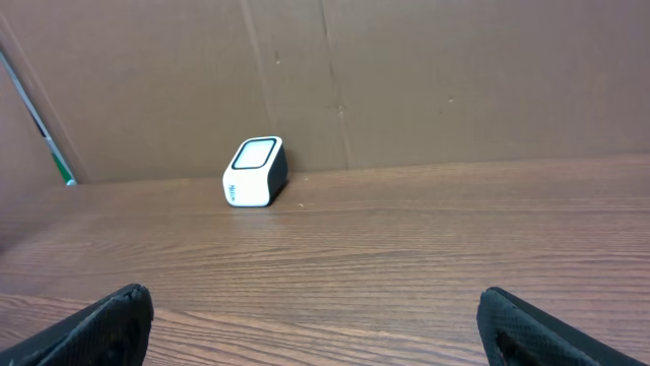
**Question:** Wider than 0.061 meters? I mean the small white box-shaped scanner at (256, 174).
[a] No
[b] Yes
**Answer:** [b] Yes

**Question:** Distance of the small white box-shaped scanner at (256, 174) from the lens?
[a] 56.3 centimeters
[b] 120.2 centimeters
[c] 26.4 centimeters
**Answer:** [a] 56.3 centimeters

